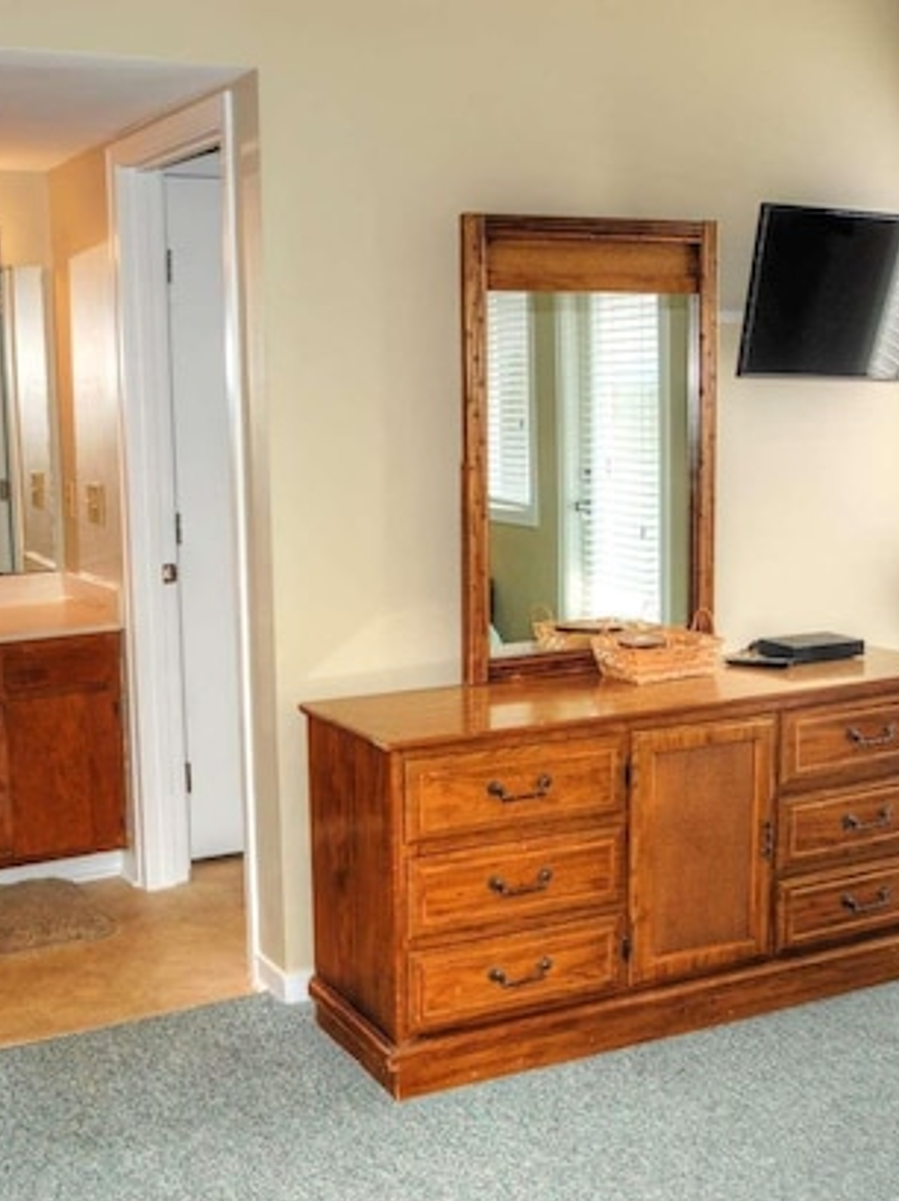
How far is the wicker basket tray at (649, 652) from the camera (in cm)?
369.9
